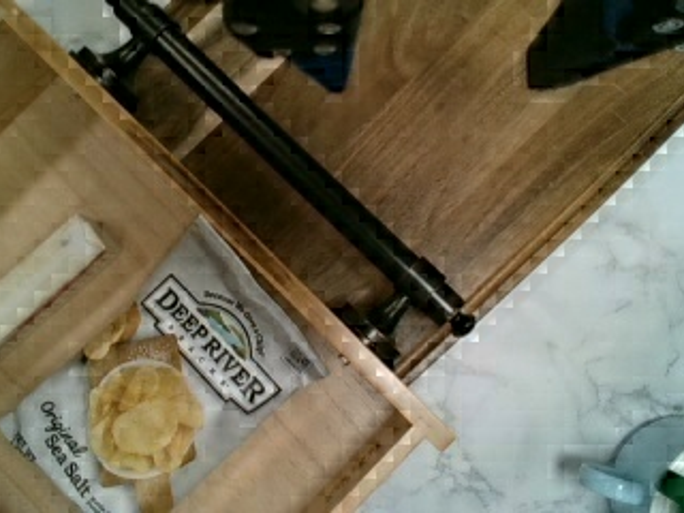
1. Is point (458, 41) at a shallower depth than point (174, 452)?
1. Yes
2. No
2
2. How far away does point (430, 125) sit from the point where this was shot?
1. 83.3 cm
2. 45.8 cm
2
3. Based on this photo, what's the distance between point (142, 161) and point (430, 125)?
1. 13.4 cm
2. 20.0 cm
2
4. What distance separates point (142, 161) from the camera?
1. 44.6 cm
2. 22.2 cm
3. 11.1 cm
1
5. Point (449, 174) is less than 20 cm from camera, true?
1. Yes
2. No
2
